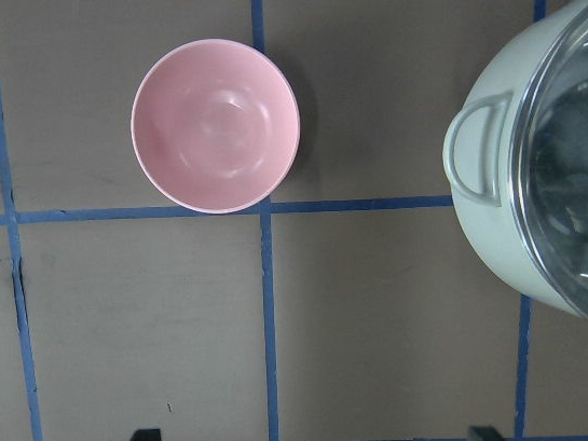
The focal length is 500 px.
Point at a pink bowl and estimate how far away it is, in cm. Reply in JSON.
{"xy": [216, 113], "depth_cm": 43.8}
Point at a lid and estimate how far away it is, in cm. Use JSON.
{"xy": [563, 151], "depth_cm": 41.0}
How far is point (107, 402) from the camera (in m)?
0.495
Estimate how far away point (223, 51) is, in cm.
39.0
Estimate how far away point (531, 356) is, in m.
0.471
